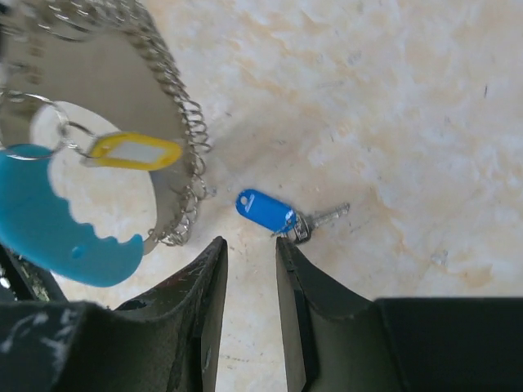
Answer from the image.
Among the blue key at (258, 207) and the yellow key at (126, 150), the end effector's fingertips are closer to the yellow key.
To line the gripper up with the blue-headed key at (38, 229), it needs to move 8.5 centimeters to the left.
